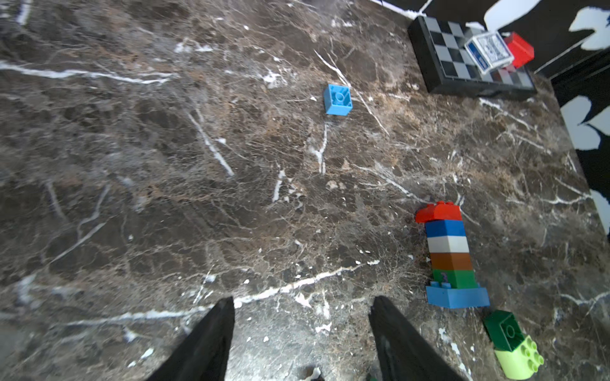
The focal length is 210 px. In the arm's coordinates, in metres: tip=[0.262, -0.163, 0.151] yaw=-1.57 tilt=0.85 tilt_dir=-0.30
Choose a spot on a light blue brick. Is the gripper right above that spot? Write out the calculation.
Light blue brick: pixel (450, 298)
Where the gripper would land: (256, 282)
Gap right in the picture ~ 0.218 m
Gap up in the picture ~ -0.018 m
Picture right, in the arm's axes = (cos(yaw), sin(yaw)) = (cos(-1.57), sin(-1.57)) = (0.001, -1.000)
Picture up, in the arm's axes = (-sin(yaw), cos(yaw)) = (1.000, 0.001)
Move = gap right * picture right + gap up * picture up = 0.218 * (0.001, -1.000) + (-0.018) * (1.000, 0.001) = (-0.018, -0.218) m
New position = tip + move = (0.262, -0.163) + (-0.018, -0.218) = (0.244, -0.381) m
Distance to move = sqrt((-0.018)**2 + (-0.218)**2) = 0.219 m
Lined up (within 0.02 m)? 0.219 >= 0.02, so no
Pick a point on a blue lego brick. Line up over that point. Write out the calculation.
Blue lego brick: pixel (337, 98)
Where the gripper would land: (256, 282)
Gap right in the picture ~ 0.096 m
Gap up in the picture ~ 0.224 m
Picture right, in the arm's axes = (cos(yaw), sin(yaw)) = (cos(-1.57), sin(-1.57)) = (0.001, -1.000)
Picture up, in the arm's axes = (-sin(yaw), cos(yaw)) = (1.000, 0.001)
Move = gap right * picture right + gap up * picture up = 0.096 * (0.001, -1.000) + 0.224 * (1.000, 0.001) = (0.224, -0.096) m
New position = tip + move = (0.262, -0.163) + (0.224, -0.096) = (0.486, -0.259) m
Distance to move = sqrt(0.224**2 + (-0.096)**2) = 0.244 m
Already lined up (within 0.02 m)? 0.244 >= 0.02, so no
